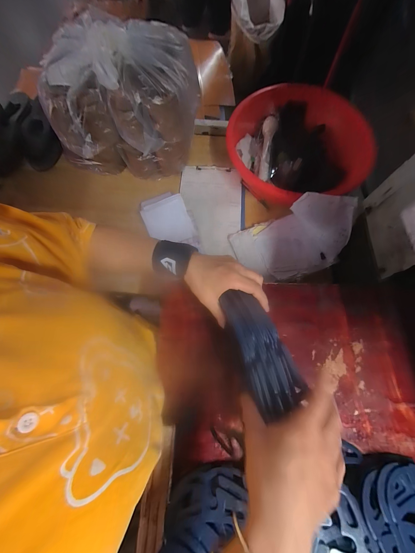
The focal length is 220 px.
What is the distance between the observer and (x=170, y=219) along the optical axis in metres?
0.614

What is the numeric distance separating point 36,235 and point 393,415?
54.9 cm

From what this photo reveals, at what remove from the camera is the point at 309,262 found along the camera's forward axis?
24.49 inches

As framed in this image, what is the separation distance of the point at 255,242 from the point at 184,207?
23.2 cm

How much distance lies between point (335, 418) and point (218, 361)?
0.179 m

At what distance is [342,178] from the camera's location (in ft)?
2.123

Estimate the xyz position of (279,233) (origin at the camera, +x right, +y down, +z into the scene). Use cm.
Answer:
(21.2, -12.7, 63.3)

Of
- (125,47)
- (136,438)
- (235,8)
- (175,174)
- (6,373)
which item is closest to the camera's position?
(6,373)

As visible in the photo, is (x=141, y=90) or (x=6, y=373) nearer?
(x=6, y=373)

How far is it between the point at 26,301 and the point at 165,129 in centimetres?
57.2

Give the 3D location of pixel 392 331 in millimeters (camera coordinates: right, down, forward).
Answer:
(316, 94, 368)

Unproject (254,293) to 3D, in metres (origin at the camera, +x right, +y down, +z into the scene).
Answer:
(0.063, 0.022, 0.291)

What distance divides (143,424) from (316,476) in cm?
16.8

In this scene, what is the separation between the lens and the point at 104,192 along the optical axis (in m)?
0.734

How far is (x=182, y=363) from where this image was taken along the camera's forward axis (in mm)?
361

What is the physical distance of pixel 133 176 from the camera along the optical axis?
28.64 inches

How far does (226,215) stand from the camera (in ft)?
2.212

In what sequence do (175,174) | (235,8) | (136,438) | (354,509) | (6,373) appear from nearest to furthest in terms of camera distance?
1. (6,373)
2. (136,438)
3. (354,509)
4. (175,174)
5. (235,8)

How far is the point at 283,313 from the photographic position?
1.218ft

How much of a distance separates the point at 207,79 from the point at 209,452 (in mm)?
1689

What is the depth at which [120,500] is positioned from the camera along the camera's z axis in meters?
0.178

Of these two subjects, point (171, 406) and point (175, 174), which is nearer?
point (171, 406)

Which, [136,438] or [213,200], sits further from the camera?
[213,200]
